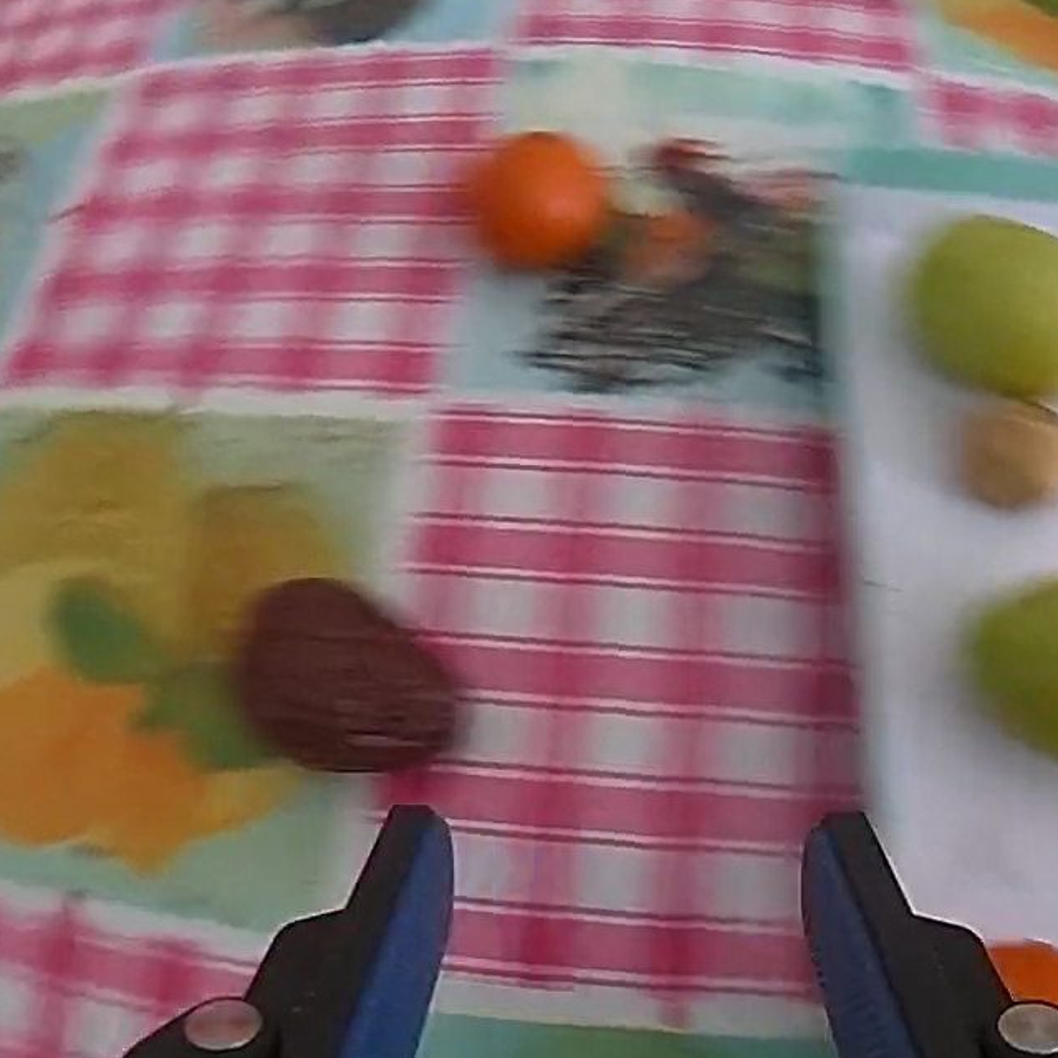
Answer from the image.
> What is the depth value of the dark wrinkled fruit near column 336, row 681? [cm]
17.6 cm
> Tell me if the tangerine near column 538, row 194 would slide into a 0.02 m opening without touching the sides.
no
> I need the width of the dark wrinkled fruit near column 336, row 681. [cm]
4.3 cm
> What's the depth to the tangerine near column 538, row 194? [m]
0.222 m
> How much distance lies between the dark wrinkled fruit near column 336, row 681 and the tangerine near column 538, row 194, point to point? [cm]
12.0 cm
